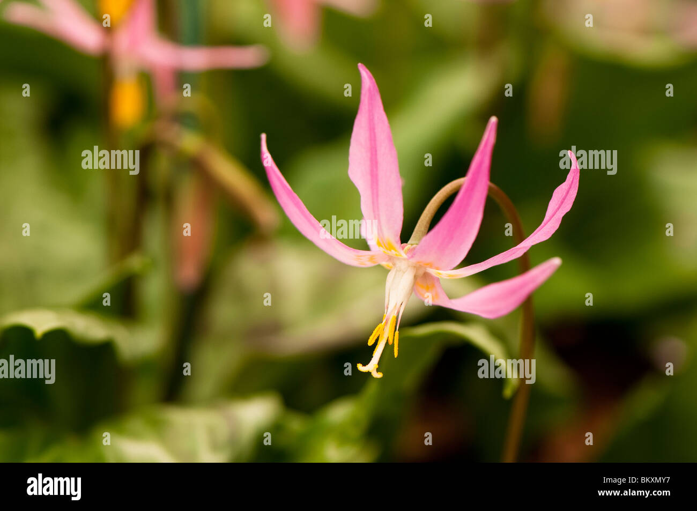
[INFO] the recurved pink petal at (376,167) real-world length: 3 cm
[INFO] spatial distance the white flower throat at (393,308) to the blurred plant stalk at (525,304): 3 cm
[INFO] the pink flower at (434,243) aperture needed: 5 cm
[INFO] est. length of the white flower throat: 2 cm
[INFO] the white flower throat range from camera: 18 cm
